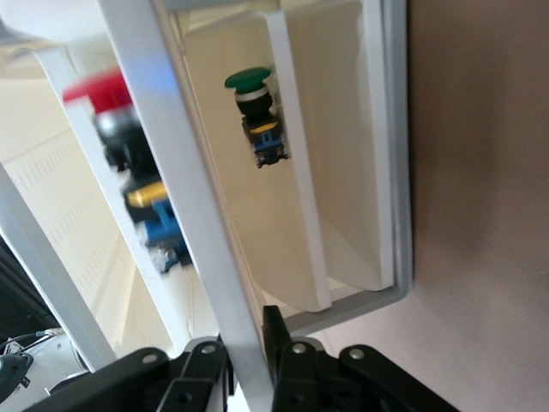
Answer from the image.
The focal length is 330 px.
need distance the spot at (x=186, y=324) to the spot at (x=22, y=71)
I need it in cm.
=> 21.7
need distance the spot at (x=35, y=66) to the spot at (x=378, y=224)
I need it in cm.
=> 27.9
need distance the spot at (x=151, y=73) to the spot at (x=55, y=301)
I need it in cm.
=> 22.5
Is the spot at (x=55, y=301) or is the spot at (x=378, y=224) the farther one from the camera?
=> spot at (x=378, y=224)
